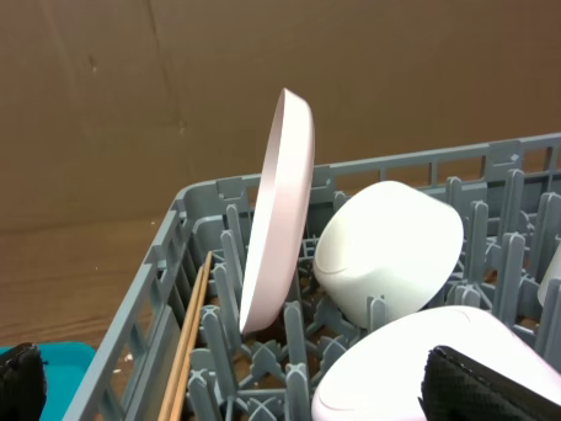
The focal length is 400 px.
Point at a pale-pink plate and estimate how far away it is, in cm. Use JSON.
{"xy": [287, 172], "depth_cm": 22.2}
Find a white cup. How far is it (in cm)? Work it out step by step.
Position in the image: (390, 244)
Edges: (336, 303), (439, 200)
Span in pixels = √((439 - 336)² + (303 - 200)²) = 146 px
Physical span ≈ 10.6 cm
Distance from the camera = focal length · physical span / span in pixels = 400 · 10.6 / 146 = 29.0 cm
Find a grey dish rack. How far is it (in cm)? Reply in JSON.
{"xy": [513, 203], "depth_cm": 37.2}
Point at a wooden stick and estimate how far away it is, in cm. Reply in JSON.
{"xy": [177, 405], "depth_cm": 27.9}
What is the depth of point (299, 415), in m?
0.208
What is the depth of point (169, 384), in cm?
29.0
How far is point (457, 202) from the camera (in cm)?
41.7
